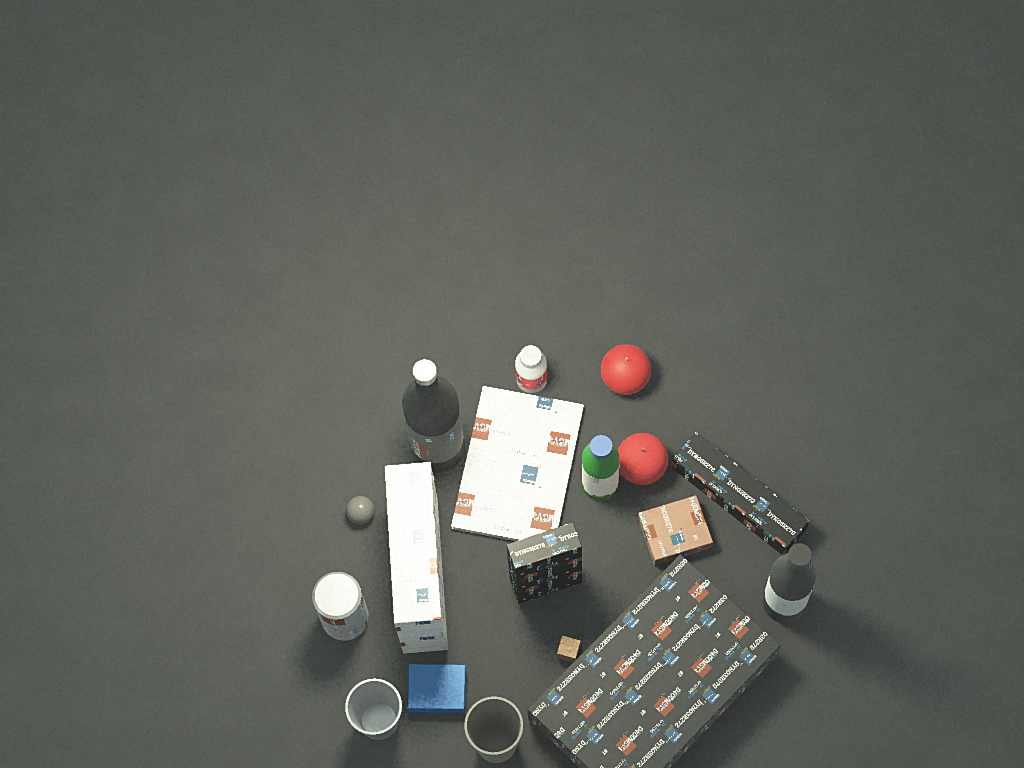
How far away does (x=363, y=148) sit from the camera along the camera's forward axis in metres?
3.327

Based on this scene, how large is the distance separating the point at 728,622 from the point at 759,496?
192mm

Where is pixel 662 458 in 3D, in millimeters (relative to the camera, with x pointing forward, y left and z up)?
(3078, -210, -104)

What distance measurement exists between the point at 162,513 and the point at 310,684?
33.1 centimetres

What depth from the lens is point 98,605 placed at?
3083 mm

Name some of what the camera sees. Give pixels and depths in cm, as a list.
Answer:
- book (517,465): 312.6 cm

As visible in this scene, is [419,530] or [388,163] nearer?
[419,530]

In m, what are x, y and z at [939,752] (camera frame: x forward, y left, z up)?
(2.976, -0.577, -0.498)

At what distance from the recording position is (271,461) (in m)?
3.152

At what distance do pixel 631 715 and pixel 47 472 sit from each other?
0.908m

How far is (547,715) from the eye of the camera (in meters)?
2.950

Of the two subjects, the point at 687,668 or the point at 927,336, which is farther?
the point at 927,336

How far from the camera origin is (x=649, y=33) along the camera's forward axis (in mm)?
3385

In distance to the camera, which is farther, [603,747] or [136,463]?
[136,463]

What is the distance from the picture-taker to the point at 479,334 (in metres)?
3.213

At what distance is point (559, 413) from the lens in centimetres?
315.2

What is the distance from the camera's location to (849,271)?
10.607 feet

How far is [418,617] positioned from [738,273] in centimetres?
73.8
